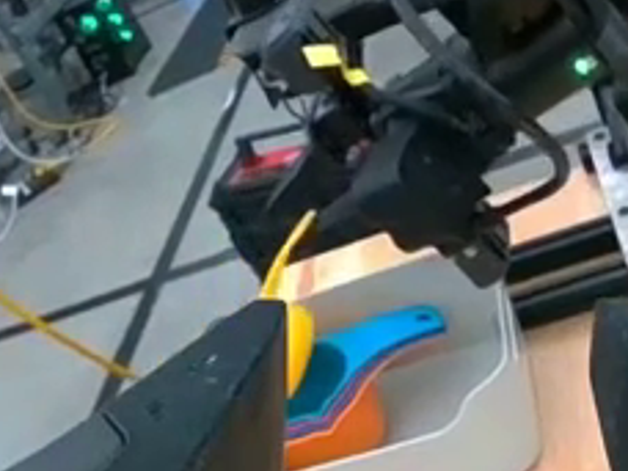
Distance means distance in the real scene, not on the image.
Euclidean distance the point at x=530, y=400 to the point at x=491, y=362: 8.7 cm
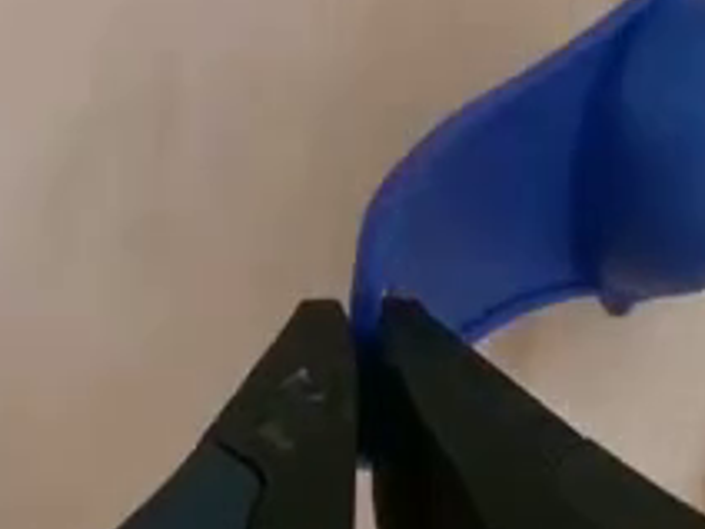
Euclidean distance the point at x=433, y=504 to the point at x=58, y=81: 12.7 cm
